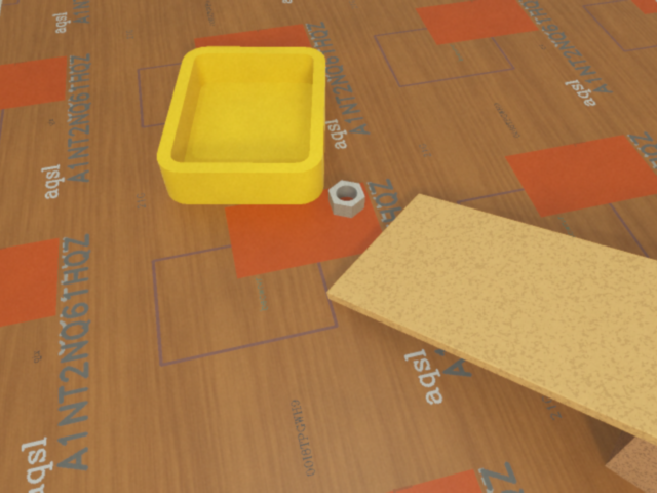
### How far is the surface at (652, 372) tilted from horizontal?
roughly 17°

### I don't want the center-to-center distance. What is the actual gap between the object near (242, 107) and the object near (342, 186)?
roughly 7 millimetres

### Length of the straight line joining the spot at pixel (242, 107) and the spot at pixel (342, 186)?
roughly 107 millimetres

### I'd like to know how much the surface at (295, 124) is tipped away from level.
roughly 0°

